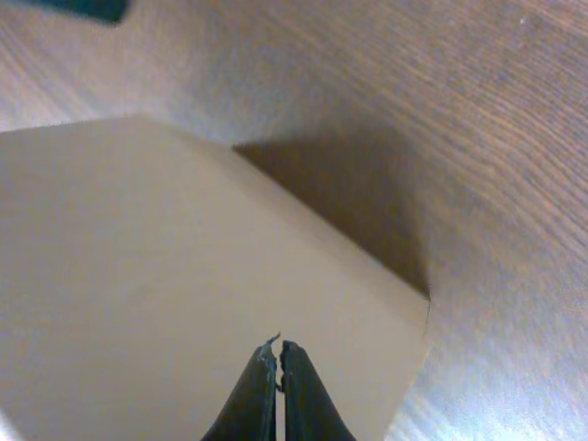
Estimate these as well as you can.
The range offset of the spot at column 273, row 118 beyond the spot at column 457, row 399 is 44 mm.
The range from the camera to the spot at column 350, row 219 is 289 mm.
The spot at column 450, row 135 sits 267 mm from the camera.
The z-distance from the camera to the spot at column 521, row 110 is 252 mm.
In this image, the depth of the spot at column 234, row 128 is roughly 321 mm.
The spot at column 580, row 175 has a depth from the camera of 242 mm.
